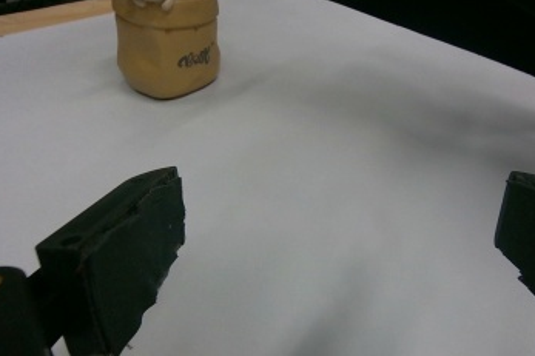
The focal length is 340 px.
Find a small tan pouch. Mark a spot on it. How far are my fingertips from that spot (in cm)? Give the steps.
Where the fingertips would meet: pixel (336, 193), depth ≈ 11.4 cm
Small tan pouch: pixel (167, 45), depth ≈ 25.2 cm
Ahead = object depth − fingertip depth = 25.2 − 11.4 = 13.8 cm
Right of the fingertips ≈ -11.6 cm
Down from the fingertips ≈ -10.3 cm
Straight-line distance = √(ahead² + right² + down²) = √(13.8² + (-11.6)² + (-10.3)²) = 20.8 cm
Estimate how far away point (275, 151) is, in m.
0.257
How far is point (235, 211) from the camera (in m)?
0.210
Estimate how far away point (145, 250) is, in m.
0.072
